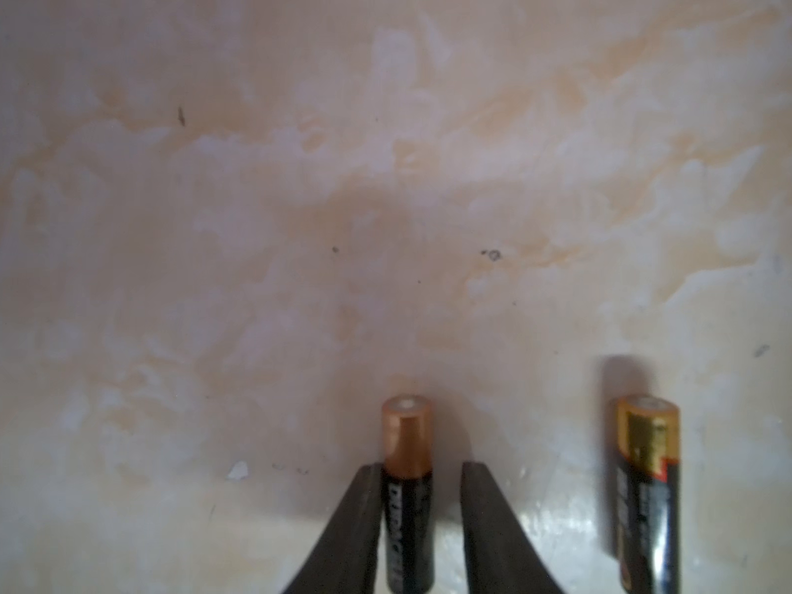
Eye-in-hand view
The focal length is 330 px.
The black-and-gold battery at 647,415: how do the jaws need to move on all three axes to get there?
5.7 centimeters to the right, 2.5 centimeters up, 0.1 centimeters back.
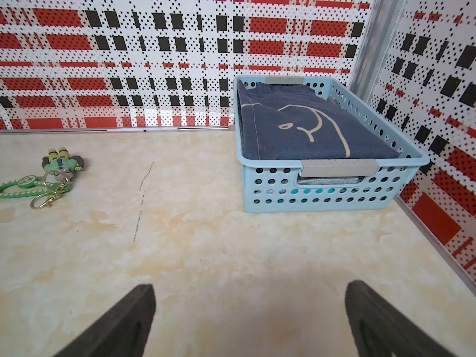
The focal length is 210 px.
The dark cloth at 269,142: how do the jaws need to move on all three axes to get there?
2.3 centimeters to the right, 2.0 centimeters up, 16.8 centimeters forward.
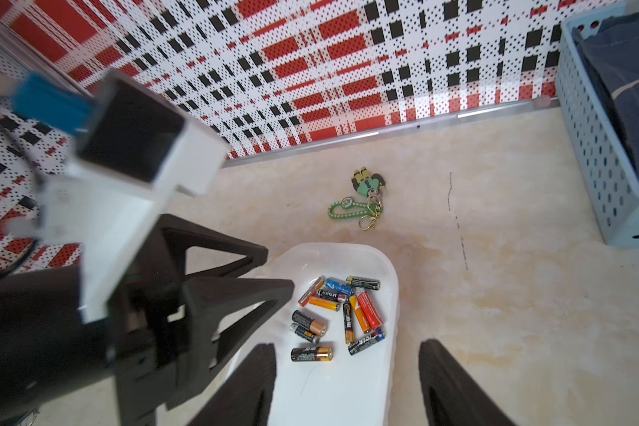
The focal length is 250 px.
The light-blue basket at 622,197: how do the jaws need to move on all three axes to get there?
24.2 centimeters to the right, 0.7 centimeters up, 14.2 centimeters forward.
